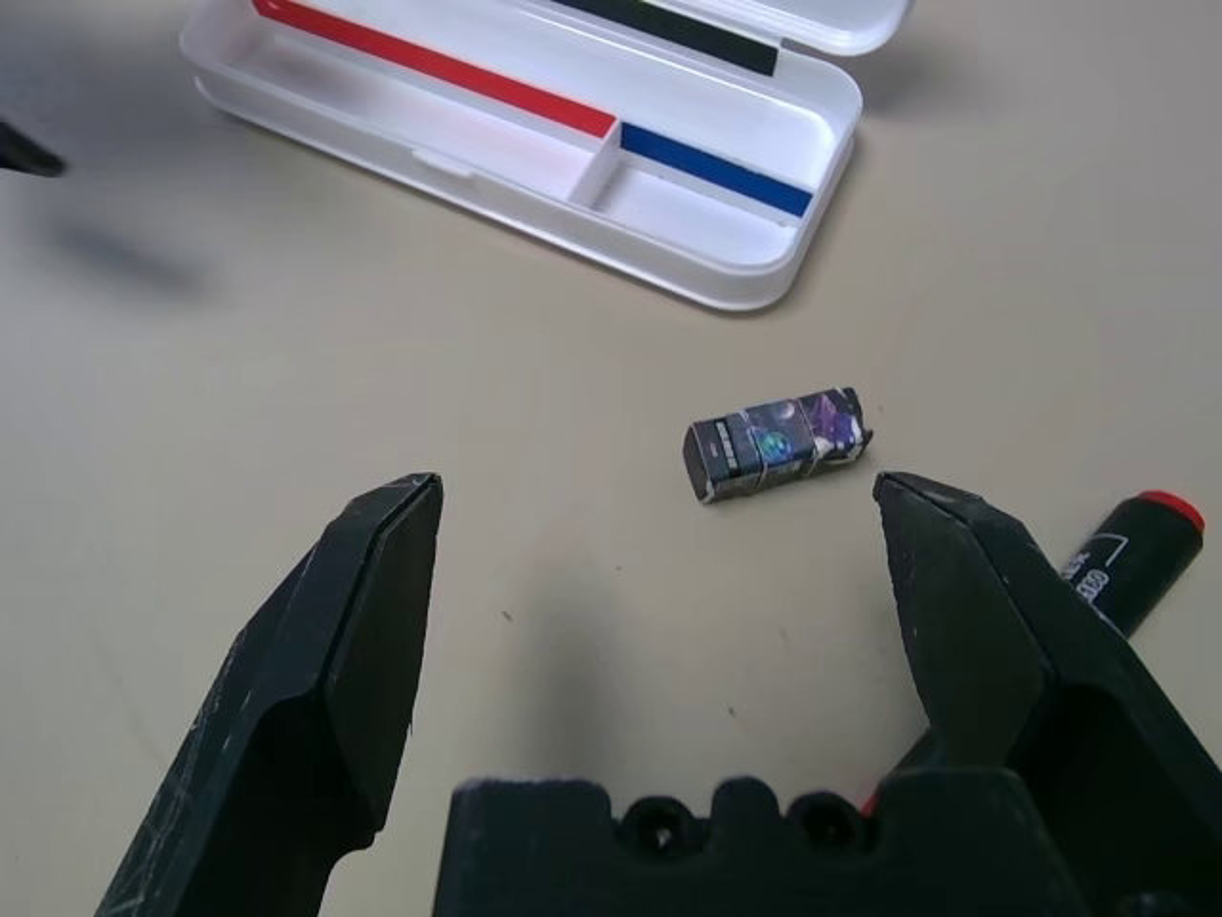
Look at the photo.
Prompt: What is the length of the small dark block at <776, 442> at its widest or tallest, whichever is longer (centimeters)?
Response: 4.3

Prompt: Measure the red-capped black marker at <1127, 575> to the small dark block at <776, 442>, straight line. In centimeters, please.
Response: 8.3

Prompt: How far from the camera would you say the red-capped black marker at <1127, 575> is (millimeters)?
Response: 166

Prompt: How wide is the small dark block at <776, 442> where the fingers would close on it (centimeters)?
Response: 1.9

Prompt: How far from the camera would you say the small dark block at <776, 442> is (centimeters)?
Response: 17.5

